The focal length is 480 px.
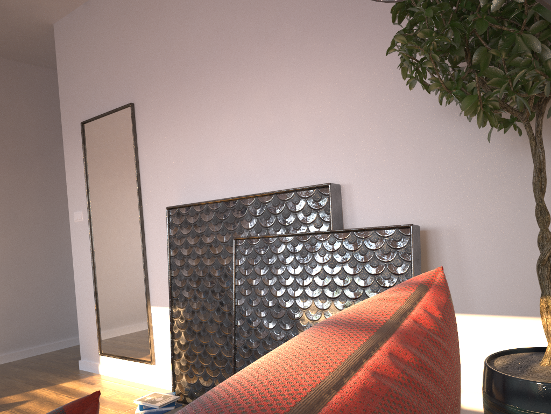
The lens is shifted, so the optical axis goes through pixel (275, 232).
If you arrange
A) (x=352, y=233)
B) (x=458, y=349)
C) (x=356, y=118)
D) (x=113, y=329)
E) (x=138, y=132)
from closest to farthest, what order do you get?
(x=458, y=349), (x=352, y=233), (x=356, y=118), (x=138, y=132), (x=113, y=329)

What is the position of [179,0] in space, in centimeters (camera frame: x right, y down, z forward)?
(-61, -147, 302)

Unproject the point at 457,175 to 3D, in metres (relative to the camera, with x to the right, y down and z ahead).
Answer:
(0.77, -0.24, 2.01)

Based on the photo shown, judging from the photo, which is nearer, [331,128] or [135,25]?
[331,128]

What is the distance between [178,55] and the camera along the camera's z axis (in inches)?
120

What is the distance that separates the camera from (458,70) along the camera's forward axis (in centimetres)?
177

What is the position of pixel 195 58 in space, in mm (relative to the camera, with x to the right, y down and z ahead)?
(-501, -1086, 2965)

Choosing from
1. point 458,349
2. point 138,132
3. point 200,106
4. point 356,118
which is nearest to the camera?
point 458,349

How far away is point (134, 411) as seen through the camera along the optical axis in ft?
9.57

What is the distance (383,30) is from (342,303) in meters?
1.26

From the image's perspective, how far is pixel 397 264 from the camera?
2.01 meters

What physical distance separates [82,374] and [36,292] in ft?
4.40

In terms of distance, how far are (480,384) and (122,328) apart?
8.41ft

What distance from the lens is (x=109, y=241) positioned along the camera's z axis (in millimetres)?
3637

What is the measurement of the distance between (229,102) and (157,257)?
3.93 ft

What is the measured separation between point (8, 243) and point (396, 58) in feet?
13.3

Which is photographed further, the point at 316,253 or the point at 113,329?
the point at 113,329

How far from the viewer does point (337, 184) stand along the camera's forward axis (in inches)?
92.8

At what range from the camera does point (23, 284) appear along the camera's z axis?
466cm

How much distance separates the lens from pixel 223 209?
2.77 metres

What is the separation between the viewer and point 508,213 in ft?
6.22

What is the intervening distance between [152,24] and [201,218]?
140cm

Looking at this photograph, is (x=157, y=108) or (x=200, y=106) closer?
(x=200, y=106)
